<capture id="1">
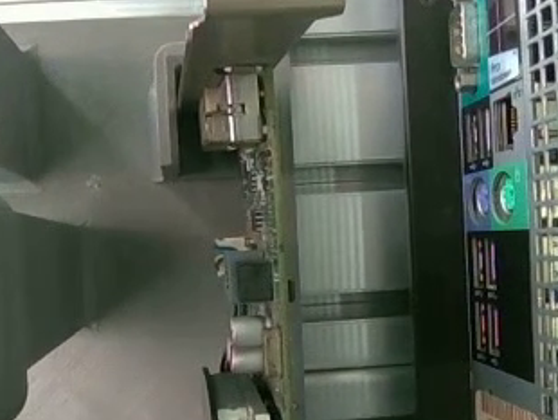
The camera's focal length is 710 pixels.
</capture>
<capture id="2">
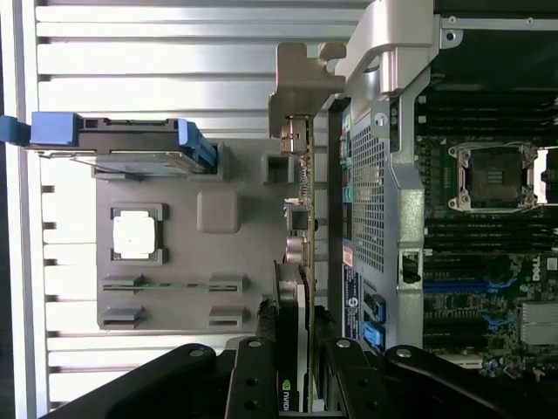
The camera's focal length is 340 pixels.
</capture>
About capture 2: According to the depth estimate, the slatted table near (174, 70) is 37.4 cm from the camera.
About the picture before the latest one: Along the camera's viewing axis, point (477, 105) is 19.8 cm out.
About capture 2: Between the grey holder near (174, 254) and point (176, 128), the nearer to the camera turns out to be point (176, 128).
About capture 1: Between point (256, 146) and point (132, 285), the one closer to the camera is point (256, 146).
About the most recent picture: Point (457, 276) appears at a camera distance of 36.9 cm.
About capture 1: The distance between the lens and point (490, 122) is 19.1 cm.
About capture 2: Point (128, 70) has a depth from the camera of 37.3 cm.
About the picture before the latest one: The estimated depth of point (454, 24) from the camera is 20.5 cm.
